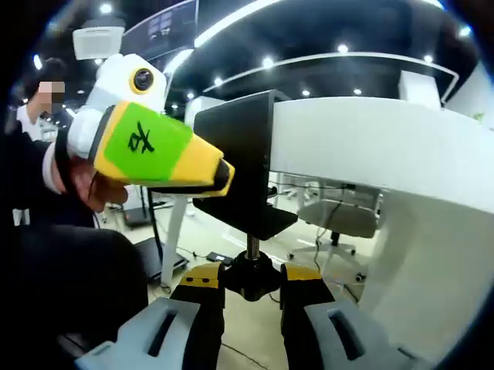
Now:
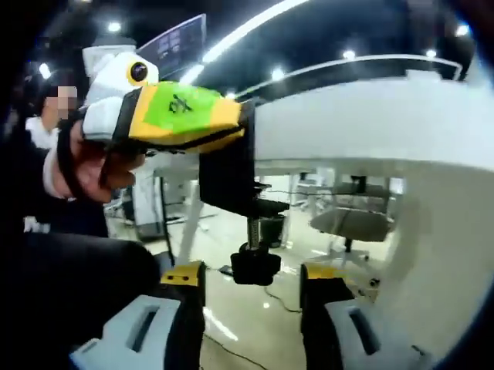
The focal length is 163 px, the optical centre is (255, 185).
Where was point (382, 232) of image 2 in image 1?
[369, 229]
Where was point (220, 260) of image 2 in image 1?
[207, 247]
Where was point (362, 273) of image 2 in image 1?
[348, 267]
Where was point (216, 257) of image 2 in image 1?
[203, 243]
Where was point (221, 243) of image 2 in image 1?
[207, 228]
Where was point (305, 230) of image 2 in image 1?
hidden
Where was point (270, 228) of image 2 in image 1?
hidden
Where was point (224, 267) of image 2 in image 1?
[210, 253]
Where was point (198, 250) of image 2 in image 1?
[185, 236]
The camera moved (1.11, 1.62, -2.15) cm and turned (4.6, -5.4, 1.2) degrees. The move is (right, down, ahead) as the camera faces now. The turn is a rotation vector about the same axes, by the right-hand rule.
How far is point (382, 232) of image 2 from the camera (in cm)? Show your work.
Same point in image 1: (369, 229)
Lens distortion: too large to triangulate
Estimated depth ≈ 62.6 cm
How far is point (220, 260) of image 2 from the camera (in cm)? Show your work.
Same point in image 1: (207, 247)
Lens distortion: too large to triangulate
Estimated depth ≈ 117.4 cm
